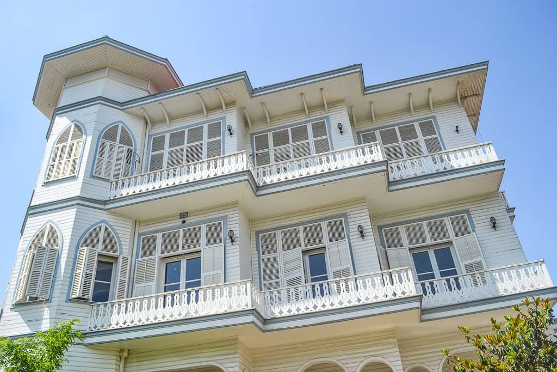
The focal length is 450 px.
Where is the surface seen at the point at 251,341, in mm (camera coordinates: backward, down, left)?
(-11188, 3840, 667)

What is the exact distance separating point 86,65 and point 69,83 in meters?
0.96

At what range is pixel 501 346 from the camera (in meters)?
6.91

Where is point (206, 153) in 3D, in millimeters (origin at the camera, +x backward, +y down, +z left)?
(-14797, -1069, 2361)

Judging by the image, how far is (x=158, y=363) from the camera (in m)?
11.2

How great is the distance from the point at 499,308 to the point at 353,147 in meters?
5.52

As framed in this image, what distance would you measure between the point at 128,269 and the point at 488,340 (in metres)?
9.51

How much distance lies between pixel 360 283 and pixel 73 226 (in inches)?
318

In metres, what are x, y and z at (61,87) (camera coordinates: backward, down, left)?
(-17.16, -3.74, 8.25)

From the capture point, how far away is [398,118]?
1573cm

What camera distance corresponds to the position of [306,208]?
13.5m

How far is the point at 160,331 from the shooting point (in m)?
10.5

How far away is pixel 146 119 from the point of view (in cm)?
1600

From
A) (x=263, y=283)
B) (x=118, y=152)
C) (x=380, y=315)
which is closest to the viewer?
(x=380, y=315)

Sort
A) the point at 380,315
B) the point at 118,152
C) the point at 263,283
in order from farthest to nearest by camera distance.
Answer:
the point at 118,152, the point at 263,283, the point at 380,315

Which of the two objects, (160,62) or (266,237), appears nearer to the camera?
(266,237)

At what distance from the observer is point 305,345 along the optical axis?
11391 millimetres

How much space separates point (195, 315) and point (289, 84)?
8142mm

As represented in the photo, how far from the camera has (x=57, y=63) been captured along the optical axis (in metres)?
16.5

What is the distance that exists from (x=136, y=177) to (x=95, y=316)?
4249 millimetres

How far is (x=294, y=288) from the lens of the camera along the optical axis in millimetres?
11086

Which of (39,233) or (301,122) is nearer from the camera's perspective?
(39,233)
